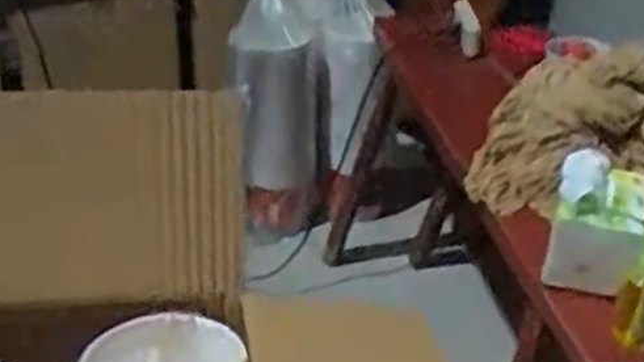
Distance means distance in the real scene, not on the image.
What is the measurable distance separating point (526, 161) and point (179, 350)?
1.543ft

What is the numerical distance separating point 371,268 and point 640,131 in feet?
2.71

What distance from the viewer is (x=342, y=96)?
1899 mm

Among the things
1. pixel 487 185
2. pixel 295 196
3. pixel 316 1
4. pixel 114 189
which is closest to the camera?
pixel 114 189

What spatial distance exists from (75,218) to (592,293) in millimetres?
565

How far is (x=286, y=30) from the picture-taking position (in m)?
1.78

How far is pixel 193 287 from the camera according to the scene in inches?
43.02

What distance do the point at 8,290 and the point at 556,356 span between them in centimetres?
62.9

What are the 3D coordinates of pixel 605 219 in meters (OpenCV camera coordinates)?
(0.292, 0.040, 0.934)

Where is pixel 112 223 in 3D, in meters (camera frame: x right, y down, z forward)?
(-0.236, 0.048, 1.037)

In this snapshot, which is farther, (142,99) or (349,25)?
(349,25)

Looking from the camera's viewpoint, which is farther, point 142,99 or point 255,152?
point 255,152

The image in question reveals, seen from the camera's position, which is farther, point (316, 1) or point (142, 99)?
point (316, 1)

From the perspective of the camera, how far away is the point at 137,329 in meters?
0.99

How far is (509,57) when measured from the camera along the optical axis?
1821mm

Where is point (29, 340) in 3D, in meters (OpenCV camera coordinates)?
(-0.355, 0.193, 1.119)

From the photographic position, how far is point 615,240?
0.90m

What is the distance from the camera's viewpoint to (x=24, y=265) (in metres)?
1.06

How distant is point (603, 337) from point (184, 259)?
0.48 metres

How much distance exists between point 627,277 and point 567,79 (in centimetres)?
32.1

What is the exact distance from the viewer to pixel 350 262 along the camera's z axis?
6.136 ft

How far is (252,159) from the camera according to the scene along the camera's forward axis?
2.07 metres

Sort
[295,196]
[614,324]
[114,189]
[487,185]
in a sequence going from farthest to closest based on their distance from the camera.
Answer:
[295,196] > [487,185] > [114,189] > [614,324]
